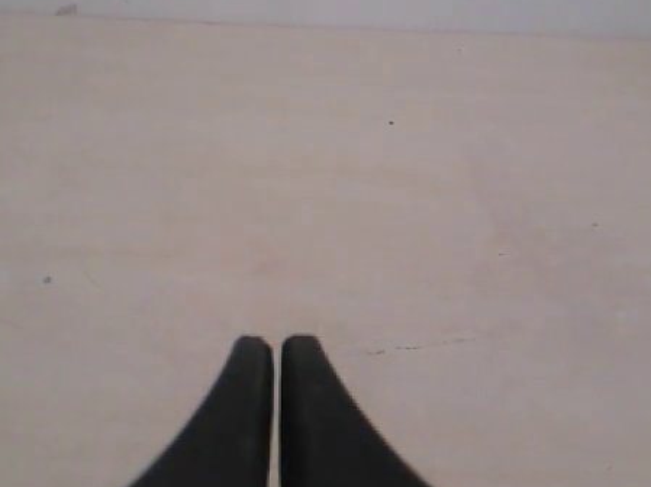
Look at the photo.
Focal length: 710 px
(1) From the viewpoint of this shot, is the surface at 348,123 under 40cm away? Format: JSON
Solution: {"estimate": false}
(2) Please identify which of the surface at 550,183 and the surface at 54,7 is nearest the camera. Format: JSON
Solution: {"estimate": "surface at 550,183"}
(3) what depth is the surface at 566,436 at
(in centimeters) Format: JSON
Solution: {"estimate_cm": 31.5}
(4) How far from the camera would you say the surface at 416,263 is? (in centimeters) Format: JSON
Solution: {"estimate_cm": 39.5}
